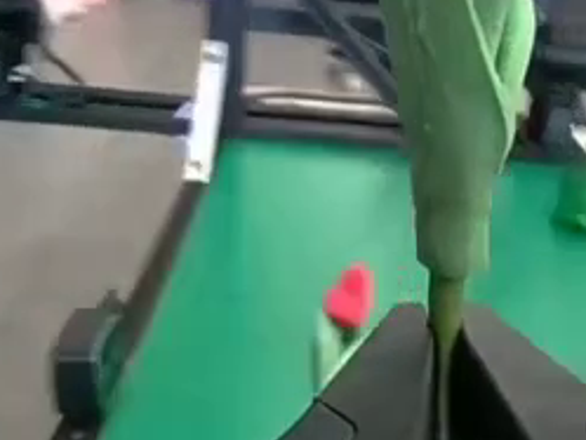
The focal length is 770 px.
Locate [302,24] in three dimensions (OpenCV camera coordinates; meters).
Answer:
(0.012, -0.205, 0.808)

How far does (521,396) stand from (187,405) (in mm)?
437

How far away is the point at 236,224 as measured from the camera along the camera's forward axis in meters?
0.709

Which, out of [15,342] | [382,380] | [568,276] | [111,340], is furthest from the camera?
[15,342]

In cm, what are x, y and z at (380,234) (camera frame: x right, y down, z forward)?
(8.2, 1.3, 70.5)

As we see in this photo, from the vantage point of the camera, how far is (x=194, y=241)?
2.226 feet

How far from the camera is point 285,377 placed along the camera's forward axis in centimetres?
52.0

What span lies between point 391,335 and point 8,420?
174.6cm

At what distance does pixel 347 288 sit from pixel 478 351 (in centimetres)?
46.1

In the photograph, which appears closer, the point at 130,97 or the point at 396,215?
the point at 396,215

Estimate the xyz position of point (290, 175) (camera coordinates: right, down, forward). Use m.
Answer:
(0.000, -0.047, 0.814)

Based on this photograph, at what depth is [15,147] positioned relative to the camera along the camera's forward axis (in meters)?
2.945

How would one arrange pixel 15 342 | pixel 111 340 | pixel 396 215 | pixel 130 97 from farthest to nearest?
1. pixel 15 342
2. pixel 130 97
3. pixel 396 215
4. pixel 111 340

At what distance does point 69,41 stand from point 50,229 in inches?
74.39

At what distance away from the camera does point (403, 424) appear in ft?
0.228

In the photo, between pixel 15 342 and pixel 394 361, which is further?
pixel 15 342

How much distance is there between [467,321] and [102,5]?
496.4cm

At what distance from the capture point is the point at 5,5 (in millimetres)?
791

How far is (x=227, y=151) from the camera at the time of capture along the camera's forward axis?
0.855 meters

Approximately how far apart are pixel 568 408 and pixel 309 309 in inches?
20.65

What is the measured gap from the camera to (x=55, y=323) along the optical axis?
1980mm

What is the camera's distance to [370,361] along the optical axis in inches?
3.35
